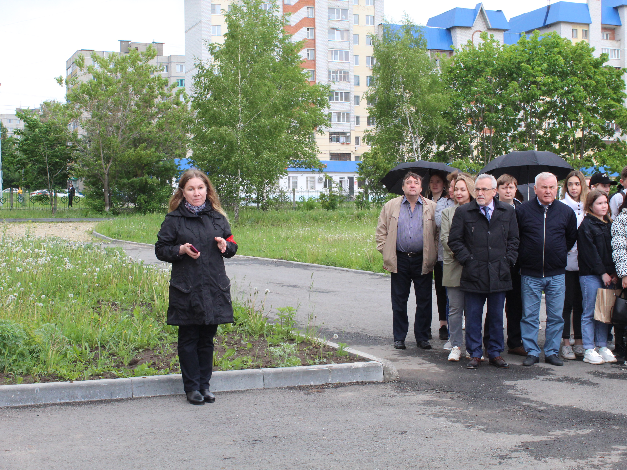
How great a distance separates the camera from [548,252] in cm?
656

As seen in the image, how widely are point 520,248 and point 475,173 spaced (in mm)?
36715

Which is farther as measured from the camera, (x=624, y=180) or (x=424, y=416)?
(x=624, y=180)

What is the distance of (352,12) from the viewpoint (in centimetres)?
7957

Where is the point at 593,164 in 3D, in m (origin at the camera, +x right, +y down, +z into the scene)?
(19.09, -4.84, 42.59)

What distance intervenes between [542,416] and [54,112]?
37712 millimetres

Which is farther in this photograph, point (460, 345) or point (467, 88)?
point (467, 88)

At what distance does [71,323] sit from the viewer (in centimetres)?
655

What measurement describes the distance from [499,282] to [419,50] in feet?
124

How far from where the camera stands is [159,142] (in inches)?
1547

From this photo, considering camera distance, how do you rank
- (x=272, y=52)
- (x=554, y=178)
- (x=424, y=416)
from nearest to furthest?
(x=424, y=416), (x=554, y=178), (x=272, y=52)

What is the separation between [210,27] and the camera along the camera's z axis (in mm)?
74787

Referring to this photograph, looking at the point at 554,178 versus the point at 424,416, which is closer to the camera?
the point at 424,416

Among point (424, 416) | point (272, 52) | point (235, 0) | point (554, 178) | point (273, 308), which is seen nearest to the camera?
point (424, 416)

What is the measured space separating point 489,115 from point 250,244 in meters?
27.8

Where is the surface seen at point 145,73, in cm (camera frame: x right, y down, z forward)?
(-1054, -1017, 3884)

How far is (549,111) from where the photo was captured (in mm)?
42706

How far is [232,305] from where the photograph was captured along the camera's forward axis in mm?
7988

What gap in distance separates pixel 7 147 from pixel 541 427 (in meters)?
74.5

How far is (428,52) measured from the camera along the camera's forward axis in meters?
46.3

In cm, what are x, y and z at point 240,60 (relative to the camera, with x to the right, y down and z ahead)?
(-354, -849, 3011)

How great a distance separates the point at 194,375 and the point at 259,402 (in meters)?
0.60

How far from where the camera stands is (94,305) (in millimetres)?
8097
